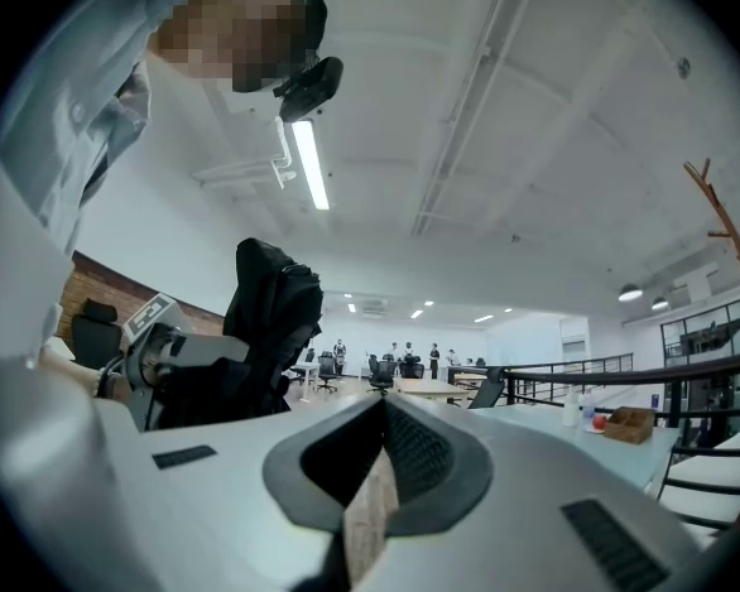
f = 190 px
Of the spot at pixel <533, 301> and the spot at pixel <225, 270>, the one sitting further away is the spot at pixel <533, 301>.
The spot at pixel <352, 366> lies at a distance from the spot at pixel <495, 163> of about 19.3 feet.
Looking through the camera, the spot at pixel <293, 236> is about 12.5 feet away.
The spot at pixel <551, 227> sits 9.4 feet from the camera.
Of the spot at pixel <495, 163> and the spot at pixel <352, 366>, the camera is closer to the spot at pixel <495, 163>.
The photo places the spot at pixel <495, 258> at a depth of 11.8 feet.
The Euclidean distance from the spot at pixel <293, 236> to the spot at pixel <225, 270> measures 5.0 feet.
